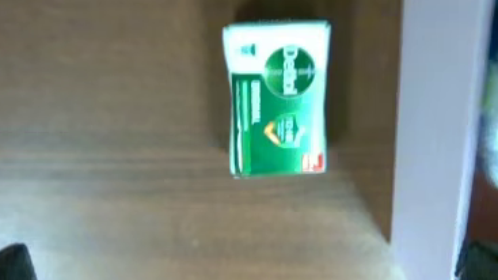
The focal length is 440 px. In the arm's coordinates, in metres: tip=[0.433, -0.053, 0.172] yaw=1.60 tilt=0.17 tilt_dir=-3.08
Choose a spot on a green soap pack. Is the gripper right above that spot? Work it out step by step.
Green soap pack: at (276, 52)
Spot straight below the gripper: (253, 94)
Offset right in the picture ≈ 0.012 m
Offset up in the picture ≈ 0.023 m
Picture right, in the arm's axes = (cos(yaw), sin(yaw)) = (cos(1.60), sin(1.60)) = (-0.029, 1.000)
Picture up, in the arm's axes = (-sin(yaw), cos(yaw)) = (-1.000, -0.029)
Move = offset right × picture right + offset up × picture up = 0.012 × (-0.029, 1.000) + 0.023 × (-1.000, -0.029) = (-0.023, 0.011) m
New position = tip + move = (0.433, -0.053) + (-0.023, 0.011) = (0.410, -0.042) m
Distance to move = √((-0.023)² + 0.011²) = 0.025 m
Lined up (within 0.02 m)? 0.025 ≥ 0.02, so no
